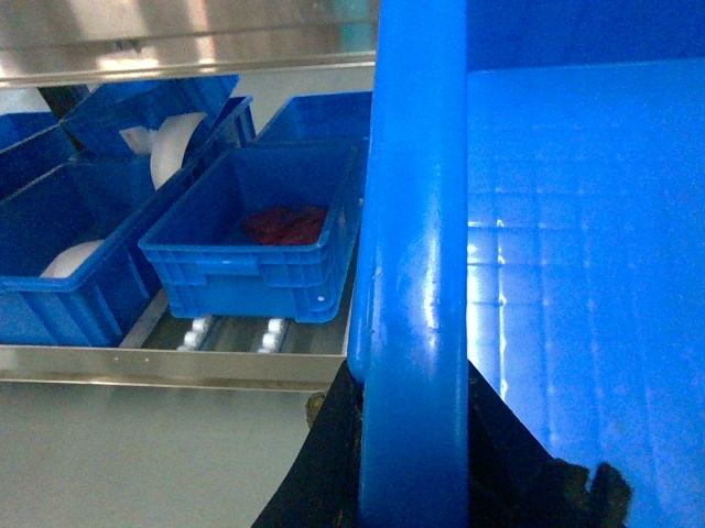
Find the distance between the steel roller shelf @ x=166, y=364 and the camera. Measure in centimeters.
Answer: 77.9
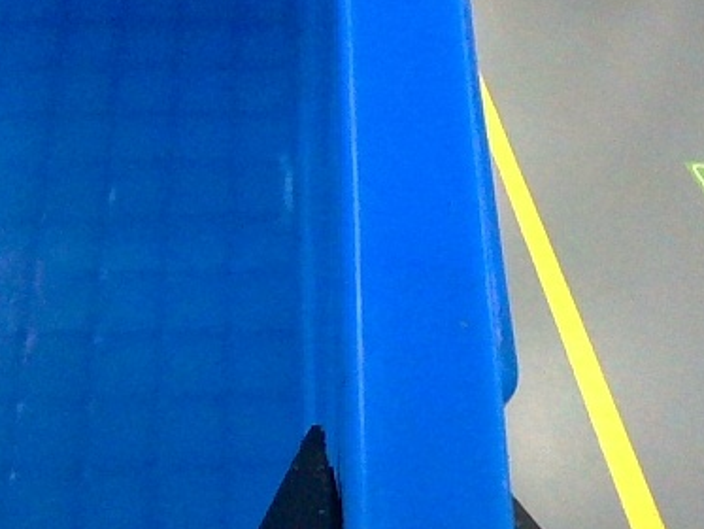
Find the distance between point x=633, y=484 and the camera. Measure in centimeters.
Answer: 127.2
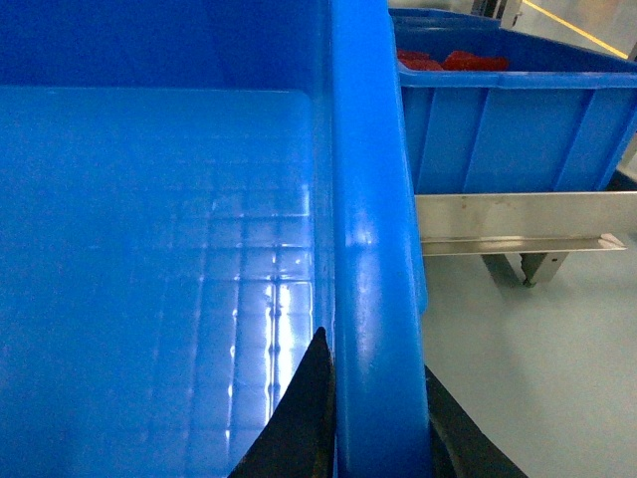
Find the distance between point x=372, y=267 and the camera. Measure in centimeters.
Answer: 8.0
